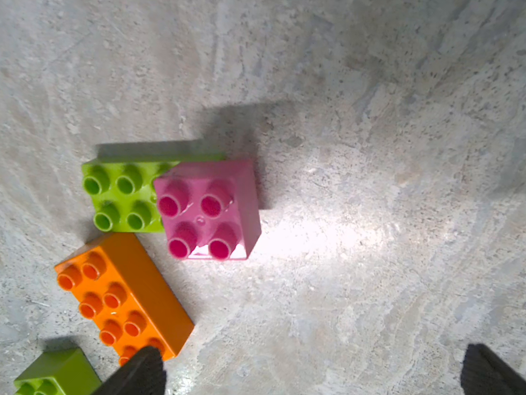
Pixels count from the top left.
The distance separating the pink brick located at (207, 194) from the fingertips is six centimetres.
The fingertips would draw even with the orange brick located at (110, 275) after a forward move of five centimetres.
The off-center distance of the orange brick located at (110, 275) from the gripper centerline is nine centimetres left.
